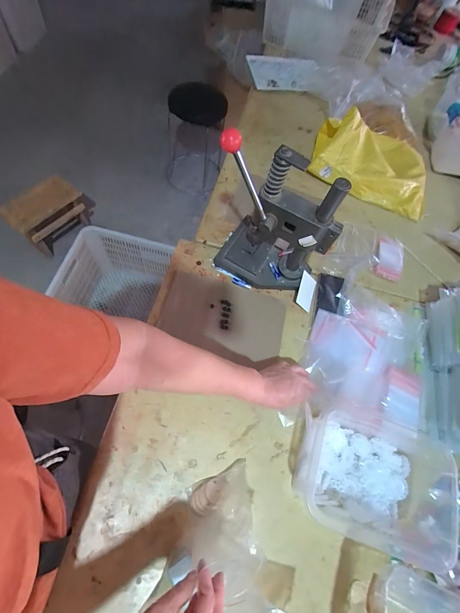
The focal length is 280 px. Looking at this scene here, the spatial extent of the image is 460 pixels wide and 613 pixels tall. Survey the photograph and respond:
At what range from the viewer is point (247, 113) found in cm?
105.9

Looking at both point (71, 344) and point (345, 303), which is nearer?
point (71, 344)

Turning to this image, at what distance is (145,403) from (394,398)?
50.5 cm

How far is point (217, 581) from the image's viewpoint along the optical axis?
0.366 meters

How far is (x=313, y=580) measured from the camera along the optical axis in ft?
1.592

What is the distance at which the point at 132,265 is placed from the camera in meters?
1.407

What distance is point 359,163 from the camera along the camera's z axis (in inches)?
33.77

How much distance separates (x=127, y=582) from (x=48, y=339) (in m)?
0.477

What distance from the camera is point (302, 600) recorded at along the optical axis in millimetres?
476

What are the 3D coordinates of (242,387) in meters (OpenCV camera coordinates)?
(0.019, 0.126, 0.439)

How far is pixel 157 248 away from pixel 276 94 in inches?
31.11

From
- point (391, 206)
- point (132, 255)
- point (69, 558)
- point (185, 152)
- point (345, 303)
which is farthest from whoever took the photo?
point (185, 152)

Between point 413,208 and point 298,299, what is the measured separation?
0.524m

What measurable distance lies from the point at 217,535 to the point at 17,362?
0.466 metres

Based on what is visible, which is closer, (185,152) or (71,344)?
(71,344)

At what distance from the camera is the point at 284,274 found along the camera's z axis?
69.5 cm

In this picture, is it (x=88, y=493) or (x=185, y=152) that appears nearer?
(x=88, y=493)

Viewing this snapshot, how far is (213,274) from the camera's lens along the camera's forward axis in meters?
0.709

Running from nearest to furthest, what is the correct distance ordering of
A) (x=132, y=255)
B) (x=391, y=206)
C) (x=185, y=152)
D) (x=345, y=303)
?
(x=345, y=303)
(x=391, y=206)
(x=132, y=255)
(x=185, y=152)

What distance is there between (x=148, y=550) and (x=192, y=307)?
0.444 metres

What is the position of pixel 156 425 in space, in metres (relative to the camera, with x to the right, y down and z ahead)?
(-0.142, 0.231, 0.548)

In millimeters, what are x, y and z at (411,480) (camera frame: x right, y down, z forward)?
(371, 355, 576)

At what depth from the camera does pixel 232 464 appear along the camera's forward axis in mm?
535
